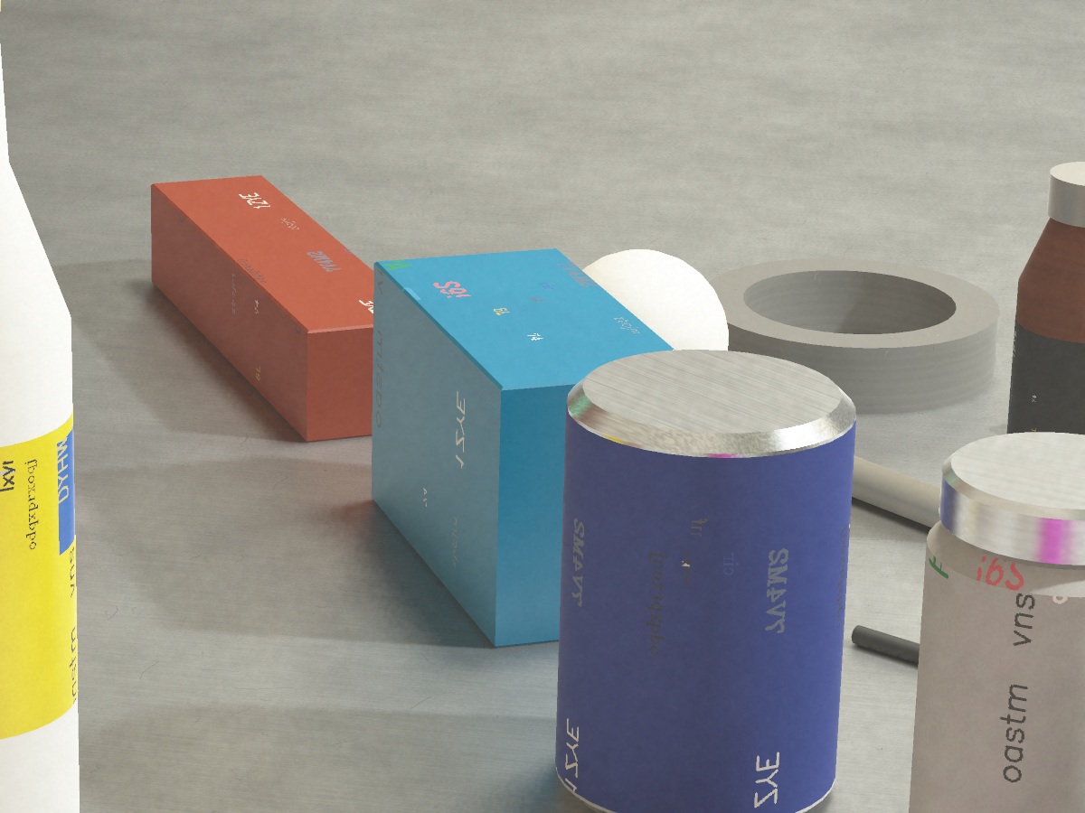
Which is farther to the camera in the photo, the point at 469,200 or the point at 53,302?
the point at 469,200

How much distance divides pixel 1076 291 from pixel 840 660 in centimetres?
20.7

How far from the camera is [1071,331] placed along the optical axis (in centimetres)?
109.2

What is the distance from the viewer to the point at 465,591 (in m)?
1.056

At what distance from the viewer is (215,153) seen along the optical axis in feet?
5.046

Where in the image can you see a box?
(270, 297)

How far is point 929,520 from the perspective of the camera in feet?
3.703

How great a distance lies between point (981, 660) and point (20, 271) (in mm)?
244

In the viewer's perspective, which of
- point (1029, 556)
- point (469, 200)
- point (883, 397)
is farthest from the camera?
point (469, 200)

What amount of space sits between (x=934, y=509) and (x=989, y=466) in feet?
0.906

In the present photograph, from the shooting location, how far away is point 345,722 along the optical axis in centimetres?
98.2

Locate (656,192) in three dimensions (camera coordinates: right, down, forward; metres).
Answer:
(0.048, -0.089, 1.497)

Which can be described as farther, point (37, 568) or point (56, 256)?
point (56, 256)

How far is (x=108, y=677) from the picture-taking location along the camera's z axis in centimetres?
100.6

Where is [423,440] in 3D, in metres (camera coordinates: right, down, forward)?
(-0.036, 0.010, 1.084)

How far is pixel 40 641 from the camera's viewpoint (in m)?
0.870

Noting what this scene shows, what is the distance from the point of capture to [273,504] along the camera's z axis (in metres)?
1.139

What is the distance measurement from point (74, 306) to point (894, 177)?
0.386 metres
